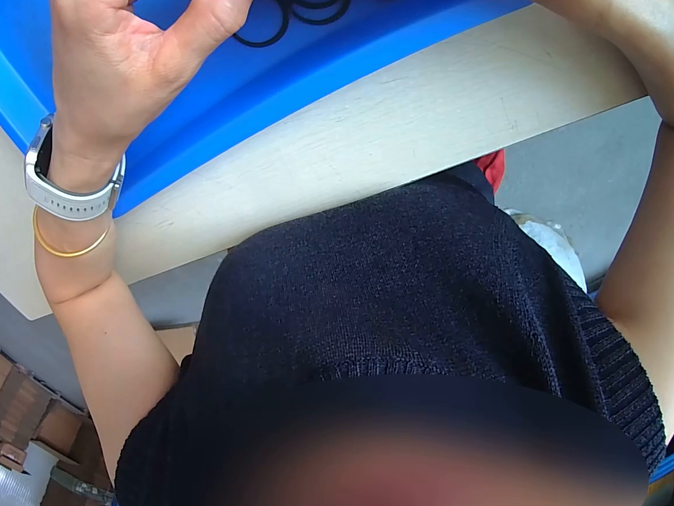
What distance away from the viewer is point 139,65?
0.341 ft

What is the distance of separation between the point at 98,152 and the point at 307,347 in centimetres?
14.4

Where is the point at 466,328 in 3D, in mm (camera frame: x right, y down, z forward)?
(69, 39, 176)

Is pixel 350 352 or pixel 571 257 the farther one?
pixel 571 257

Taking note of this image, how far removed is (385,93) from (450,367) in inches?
6.25

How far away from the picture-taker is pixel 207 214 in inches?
10.72

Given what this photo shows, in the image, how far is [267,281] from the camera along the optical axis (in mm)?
219

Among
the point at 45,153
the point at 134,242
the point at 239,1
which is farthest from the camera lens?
the point at 134,242

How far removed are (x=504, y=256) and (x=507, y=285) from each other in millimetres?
25

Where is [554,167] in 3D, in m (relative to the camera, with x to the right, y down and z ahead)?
(0.731, -0.257, 0.985)

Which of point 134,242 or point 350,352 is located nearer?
point 350,352

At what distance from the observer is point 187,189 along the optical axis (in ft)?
0.841

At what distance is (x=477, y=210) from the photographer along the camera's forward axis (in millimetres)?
221

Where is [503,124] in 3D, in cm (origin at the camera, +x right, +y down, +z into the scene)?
(11.5, -8.2, 20.8)

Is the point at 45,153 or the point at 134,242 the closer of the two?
the point at 45,153

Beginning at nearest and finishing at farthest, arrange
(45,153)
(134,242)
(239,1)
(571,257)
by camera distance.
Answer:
(239,1)
(45,153)
(134,242)
(571,257)

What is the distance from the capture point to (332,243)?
0.226m

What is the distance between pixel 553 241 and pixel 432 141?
3.443ft

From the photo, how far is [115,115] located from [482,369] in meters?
0.199

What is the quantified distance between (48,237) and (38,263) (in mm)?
51

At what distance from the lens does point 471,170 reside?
0.382 metres

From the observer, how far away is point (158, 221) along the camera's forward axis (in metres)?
0.280

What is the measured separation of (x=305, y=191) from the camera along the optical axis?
0.835 feet
